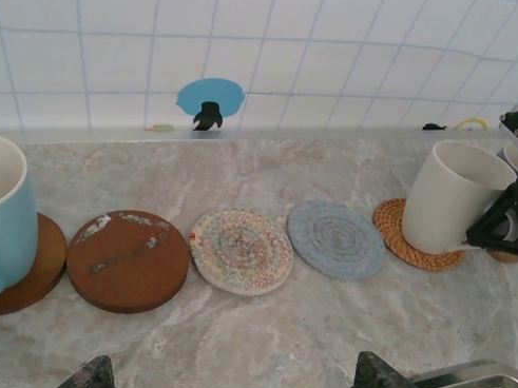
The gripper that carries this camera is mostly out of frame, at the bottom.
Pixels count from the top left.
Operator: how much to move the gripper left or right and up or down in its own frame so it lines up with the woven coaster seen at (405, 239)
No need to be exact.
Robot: To line the gripper up with the woven coaster seen at (405, 239) in its own frame, it should move 8 inches right and 6 inches down.
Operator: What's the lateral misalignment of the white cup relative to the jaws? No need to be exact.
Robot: 8 inches right to line up with the white cup.
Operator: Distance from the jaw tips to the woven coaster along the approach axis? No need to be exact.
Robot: Around 13 inches to go.
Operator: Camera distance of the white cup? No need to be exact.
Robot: The depth is 15 inches.
